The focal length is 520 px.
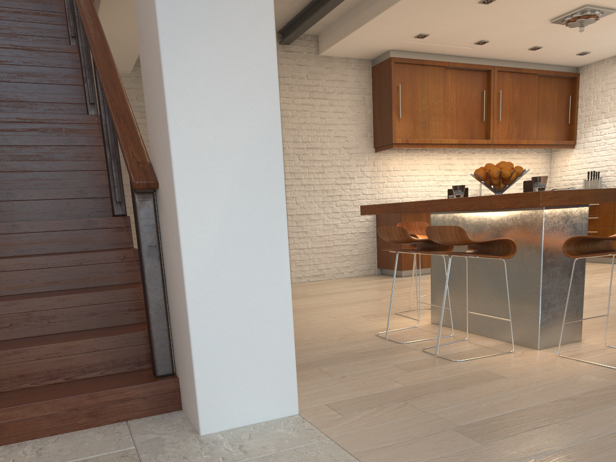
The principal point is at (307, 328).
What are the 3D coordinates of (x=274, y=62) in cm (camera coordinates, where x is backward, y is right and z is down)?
(-203, -13, -103)

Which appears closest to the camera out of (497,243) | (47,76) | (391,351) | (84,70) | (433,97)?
(497,243)

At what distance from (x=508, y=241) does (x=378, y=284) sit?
343cm

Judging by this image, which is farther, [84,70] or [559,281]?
[84,70]

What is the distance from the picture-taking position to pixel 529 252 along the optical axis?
3.11 meters

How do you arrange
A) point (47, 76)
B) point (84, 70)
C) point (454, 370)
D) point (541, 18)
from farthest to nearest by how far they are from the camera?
point (541, 18) > point (47, 76) > point (84, 70) > point (454, 370)

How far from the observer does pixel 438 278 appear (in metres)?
3.90

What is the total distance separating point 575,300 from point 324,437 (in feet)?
6.67

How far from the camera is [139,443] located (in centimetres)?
213

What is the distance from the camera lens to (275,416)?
2.30 m

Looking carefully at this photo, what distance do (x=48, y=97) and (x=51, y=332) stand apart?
230 cm

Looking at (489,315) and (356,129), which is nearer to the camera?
(489,315)

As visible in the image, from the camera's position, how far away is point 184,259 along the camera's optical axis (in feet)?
6.61

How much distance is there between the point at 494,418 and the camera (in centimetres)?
218

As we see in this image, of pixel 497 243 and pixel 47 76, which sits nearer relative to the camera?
pixel 497 243

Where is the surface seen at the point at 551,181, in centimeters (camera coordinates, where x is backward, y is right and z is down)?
(-851, 395, -238)

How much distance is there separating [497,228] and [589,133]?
230 inches

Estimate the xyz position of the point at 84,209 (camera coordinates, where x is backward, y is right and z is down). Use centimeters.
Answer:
(-328, -140, -75)

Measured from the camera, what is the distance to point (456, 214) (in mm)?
3629

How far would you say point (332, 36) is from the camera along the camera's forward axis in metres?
6.17

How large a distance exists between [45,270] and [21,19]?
11.4 ft

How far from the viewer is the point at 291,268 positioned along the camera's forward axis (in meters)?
6.86

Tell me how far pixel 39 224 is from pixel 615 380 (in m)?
3.16
